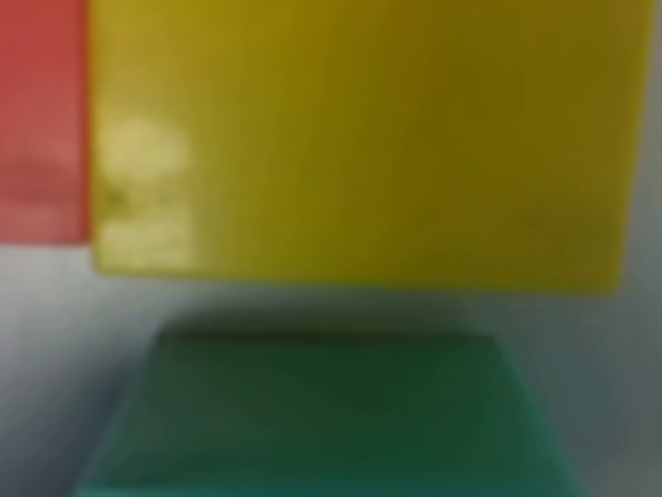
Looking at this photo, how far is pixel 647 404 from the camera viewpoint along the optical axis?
0.116 m

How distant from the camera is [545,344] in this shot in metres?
0.115

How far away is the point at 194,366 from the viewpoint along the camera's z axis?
10.6 centimetres

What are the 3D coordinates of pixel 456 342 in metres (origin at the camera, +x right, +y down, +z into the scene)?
(0.014, 0.010, 0.113)

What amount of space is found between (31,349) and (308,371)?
33mm

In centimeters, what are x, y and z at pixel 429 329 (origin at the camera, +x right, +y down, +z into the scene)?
(1.1, 0.9, 11.5)

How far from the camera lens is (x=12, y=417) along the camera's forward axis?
0.380ft

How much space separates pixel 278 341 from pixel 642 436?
42 millimetres

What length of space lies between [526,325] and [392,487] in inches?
1.48

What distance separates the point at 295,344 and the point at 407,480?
0.032 meters

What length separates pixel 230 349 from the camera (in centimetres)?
11.1

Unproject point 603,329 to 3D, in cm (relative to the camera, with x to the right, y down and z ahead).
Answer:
(2.9, 0.9, 11.4)

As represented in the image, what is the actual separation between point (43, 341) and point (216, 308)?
2.0 centimetres

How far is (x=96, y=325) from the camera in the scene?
0.375 feet

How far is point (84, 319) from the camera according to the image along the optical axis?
11.4 centimetres

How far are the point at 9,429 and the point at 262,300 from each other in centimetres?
3.3

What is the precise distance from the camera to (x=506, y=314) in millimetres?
114

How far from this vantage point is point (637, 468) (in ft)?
0.383
